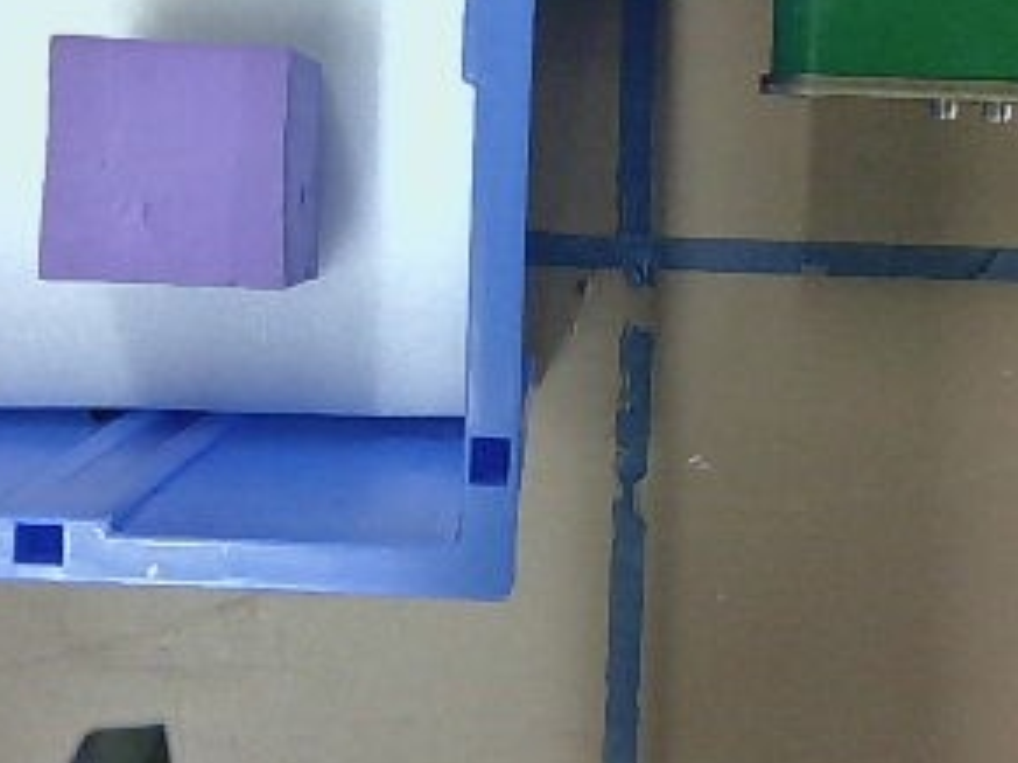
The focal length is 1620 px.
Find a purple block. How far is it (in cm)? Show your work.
Location: (183, 148)
Endpoints: (47, 156), (316, 169)
Size in the image = √((316 - 47)² + (169 - 156)²) = 269 px
Actual size ≈ 6.6 cm
Depth = focal length × actual size / size in the image = 1620 × 6.6 / 269 = 39.7 cm
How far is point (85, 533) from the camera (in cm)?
34.0
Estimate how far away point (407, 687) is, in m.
0.477
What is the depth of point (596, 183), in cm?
47.2
